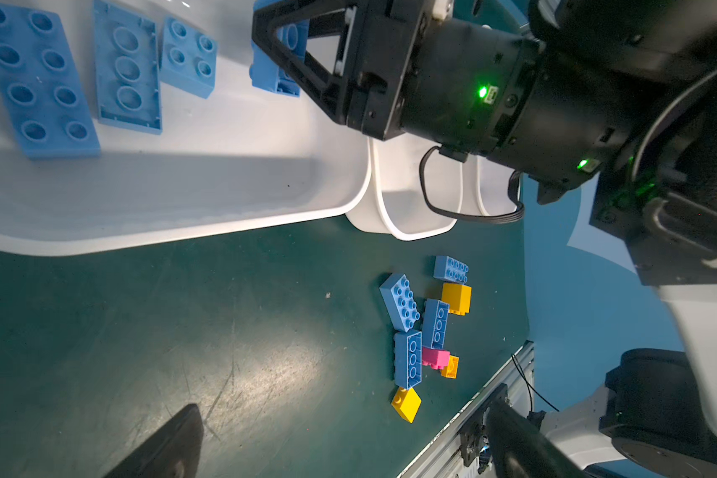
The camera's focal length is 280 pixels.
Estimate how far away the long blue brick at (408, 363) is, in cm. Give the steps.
Actual span: about 7.1 cm
Edges: (408, 332), (408, 388)
Span in pixels = 388 - 332 = 56 px
Depth = focal length * actual span / span in pixels = 280 * 7.1 / 56 = 35.5 cm
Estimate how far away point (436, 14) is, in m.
0.132
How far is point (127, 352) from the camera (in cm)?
18.6
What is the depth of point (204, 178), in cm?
21.1
